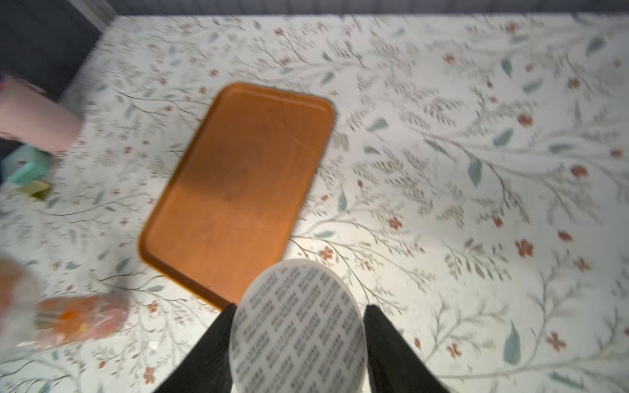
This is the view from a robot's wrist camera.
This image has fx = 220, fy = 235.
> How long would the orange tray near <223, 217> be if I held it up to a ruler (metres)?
0.309
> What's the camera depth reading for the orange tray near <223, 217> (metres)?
0.317
